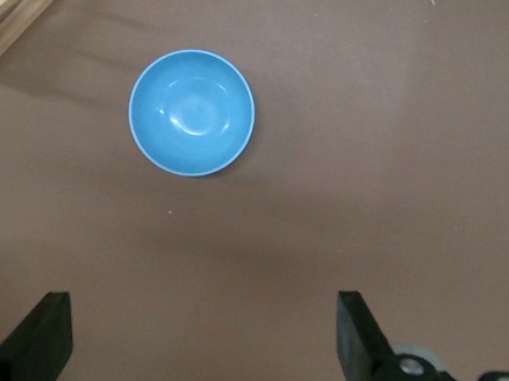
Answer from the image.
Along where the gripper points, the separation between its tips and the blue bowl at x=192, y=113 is 36.1 cm.
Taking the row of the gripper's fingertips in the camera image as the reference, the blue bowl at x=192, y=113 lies above it.
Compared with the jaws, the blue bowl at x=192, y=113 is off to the left.
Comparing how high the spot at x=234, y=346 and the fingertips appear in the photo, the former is lower.
